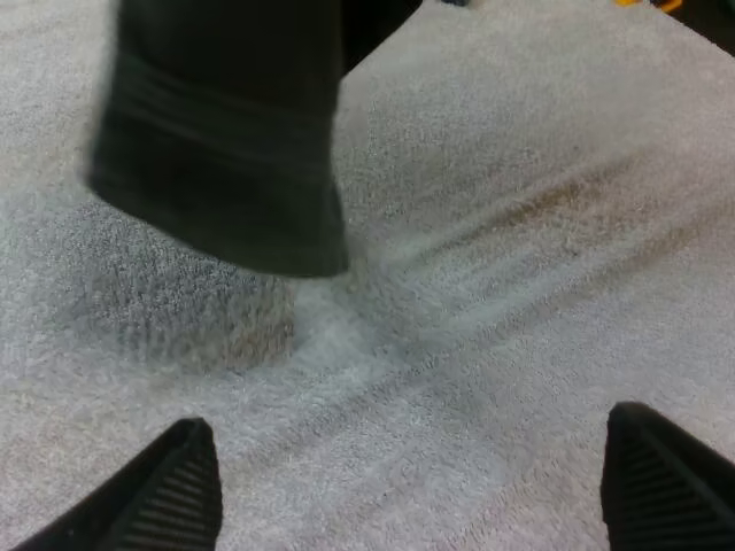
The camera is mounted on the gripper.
Q1. Quick one: depth of the spot at x=644, y=482 in cm? Roughly is fine.
A1. About 9cm.

Q2. Let me know the depth of the spot at x=465, y=237. I need it in cm. Roughly is fine.
A2. About 46cm.

Q3. Would you say the spot at x=596, y=253 is behind the spot at x=601, y=150, depth-wise, from the camera's view? Reply YES or NO.
A3. NO.

Q4. From where this photo was taken, how far away is the spot at x=558, y=193 in cm? Roughly is fine.
A4. About 49cm.

Q5. If I'm looking through this camera, how far away is the spot at x=8, y=226 in cm? Roughly is fine.
A5. About 41cm.

Q6. Please tell me the depth of the spot at x=36, y=305 as seen from the camera. I need it in cm. Roughly is fine.
A6. About 38cm.

Q7. how far is it the spot at x=596, y=253 to the spot at x=558, y=193
I need it in cm. Roughly is fine.
A7. About 6cm.

